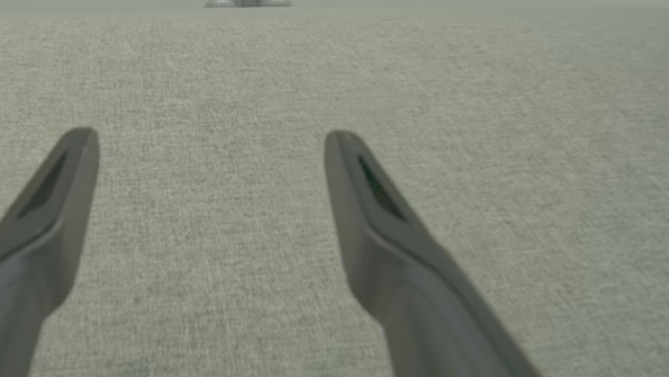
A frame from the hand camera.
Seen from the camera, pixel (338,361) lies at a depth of 155mm.
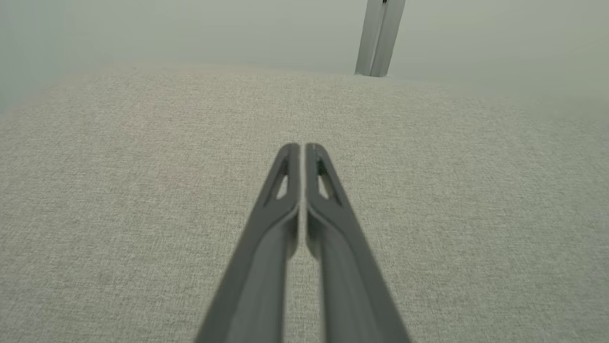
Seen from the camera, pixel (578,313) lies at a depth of 212mm.
